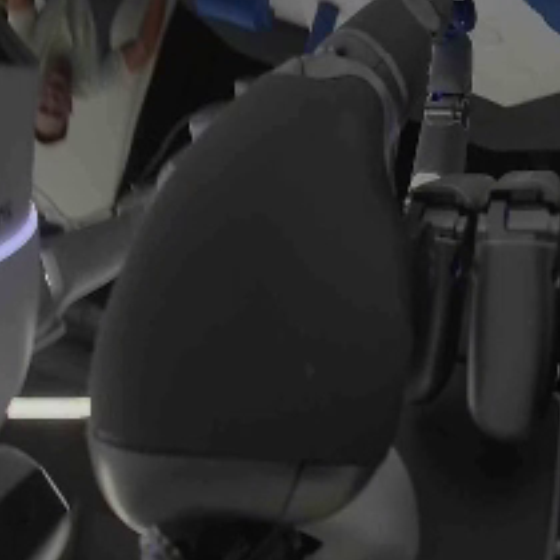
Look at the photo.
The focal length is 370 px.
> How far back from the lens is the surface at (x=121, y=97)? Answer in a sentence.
From the lens, the surface at (x=121, y=97) is about 1.49m away.
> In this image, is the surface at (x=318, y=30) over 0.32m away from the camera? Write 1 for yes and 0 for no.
0
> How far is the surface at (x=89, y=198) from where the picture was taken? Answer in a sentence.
Relative to the camera, the surface at (x=89, y=198) sits at a depth of 1.58m.
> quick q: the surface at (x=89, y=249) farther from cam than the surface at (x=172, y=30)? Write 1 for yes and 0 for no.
0
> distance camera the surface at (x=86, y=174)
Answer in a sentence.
Relative to the camera, the surface at (x=86, y=174) sits at a depth of 1.56m.
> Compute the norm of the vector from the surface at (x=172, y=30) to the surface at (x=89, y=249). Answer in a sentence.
A string stretched from the surface at (x=172, y=30) to the surface at (x=89, y=249) would measure 1.23m.
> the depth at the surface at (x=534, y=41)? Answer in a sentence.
The surface at (x=534, y=41) sits 0.15m from the camera.
